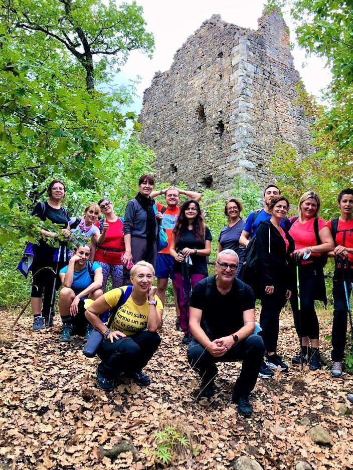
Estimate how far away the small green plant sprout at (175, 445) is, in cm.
252.1
